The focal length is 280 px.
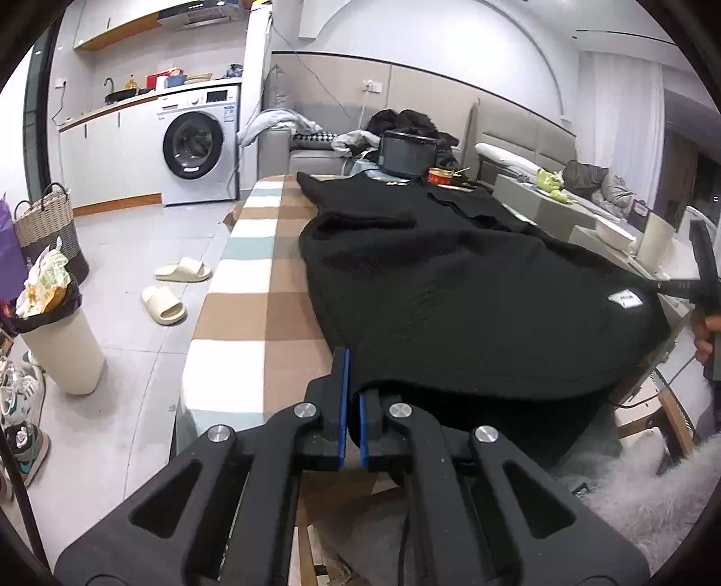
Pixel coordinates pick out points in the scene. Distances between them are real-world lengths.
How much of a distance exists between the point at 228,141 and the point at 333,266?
213.8cm

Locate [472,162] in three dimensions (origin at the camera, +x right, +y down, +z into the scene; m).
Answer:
(1.365, -1.415, 2.784)

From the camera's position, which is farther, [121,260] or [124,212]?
[124,212]

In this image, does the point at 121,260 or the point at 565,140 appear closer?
the point at 121,260

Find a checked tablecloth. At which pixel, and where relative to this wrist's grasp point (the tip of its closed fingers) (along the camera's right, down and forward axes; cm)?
[257, 289], offset (-10.4, -3.0, 16.0)

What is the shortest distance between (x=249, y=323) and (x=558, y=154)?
13.693ft

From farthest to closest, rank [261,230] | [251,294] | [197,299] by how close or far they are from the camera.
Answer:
[197,299] → [261,230] → [251,294]

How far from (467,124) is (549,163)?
1310 millimetres

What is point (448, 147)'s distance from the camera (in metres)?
1.791

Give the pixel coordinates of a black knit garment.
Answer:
(450, 280)

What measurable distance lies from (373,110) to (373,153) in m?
1.146

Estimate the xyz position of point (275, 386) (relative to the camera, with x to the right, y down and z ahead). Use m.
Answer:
(-0.056, 0.073, 0.186)

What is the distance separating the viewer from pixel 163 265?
1260mm

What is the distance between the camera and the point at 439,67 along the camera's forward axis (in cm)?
227.0

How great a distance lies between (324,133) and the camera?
80.79 inches

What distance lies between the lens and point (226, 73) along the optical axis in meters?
1.654

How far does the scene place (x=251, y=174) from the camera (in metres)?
1.974

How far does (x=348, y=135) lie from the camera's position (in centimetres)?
189.9

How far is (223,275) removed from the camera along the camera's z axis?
31.0 cm
